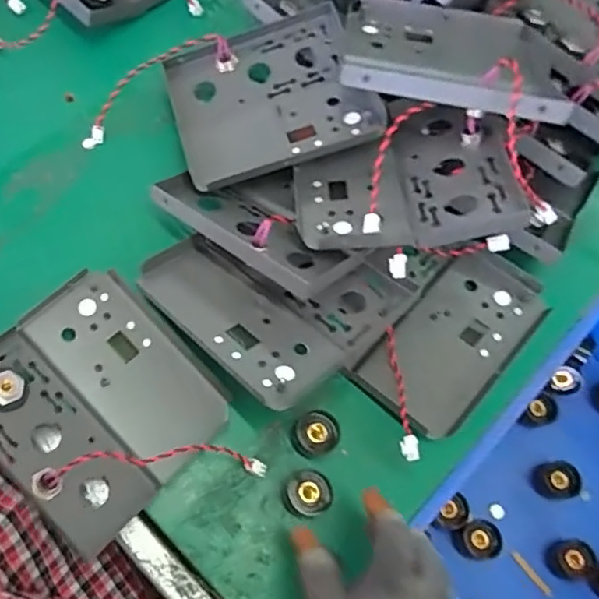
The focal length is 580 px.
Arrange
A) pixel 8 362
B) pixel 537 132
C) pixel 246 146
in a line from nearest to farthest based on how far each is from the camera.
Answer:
pixel 8 362 → pixel 246 146 → pixel 537 132

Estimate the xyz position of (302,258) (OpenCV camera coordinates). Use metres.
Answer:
(-0.001, -0.030, 0.439)

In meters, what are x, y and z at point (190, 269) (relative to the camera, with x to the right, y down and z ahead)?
(-0.087, -0.023, 0.448)

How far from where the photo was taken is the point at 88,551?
348 mm

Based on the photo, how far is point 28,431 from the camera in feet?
1.22

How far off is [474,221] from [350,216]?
83 millimetres

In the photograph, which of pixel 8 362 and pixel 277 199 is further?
pixel 277 199

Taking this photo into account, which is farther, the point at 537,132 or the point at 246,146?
the point at 537,132

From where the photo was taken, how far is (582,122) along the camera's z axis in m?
0.52

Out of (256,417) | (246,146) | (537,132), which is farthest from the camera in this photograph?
(537,132)

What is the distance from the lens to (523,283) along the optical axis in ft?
1.67

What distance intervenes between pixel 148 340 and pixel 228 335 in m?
0.07

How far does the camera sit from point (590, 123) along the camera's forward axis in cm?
52.3

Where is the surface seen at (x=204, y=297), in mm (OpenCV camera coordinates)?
(-73, -2, 430)

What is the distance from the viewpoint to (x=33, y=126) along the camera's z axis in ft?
1.60

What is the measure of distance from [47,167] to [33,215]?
1.91 inches

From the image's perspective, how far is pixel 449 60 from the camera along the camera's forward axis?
493mm

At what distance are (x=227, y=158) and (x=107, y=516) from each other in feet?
0.95

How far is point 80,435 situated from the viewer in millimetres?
389

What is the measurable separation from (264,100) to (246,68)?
0.132 ft

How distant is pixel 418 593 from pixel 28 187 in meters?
0.42

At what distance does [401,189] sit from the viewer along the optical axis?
469 millimetres

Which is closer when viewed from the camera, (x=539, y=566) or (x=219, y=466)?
(x=219, y=466)
